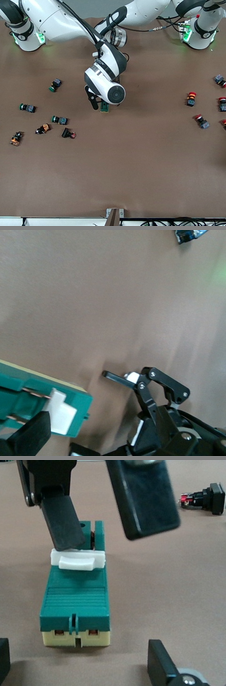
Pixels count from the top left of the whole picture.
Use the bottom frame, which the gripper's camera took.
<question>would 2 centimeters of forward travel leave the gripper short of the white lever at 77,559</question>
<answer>nope</answer>
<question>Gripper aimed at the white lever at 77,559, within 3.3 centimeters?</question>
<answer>nope</answer>
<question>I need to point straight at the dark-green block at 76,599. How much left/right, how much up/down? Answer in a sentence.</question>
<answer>Move 0.1 centimeters to the left and 4.0 centimeters up.</answer>
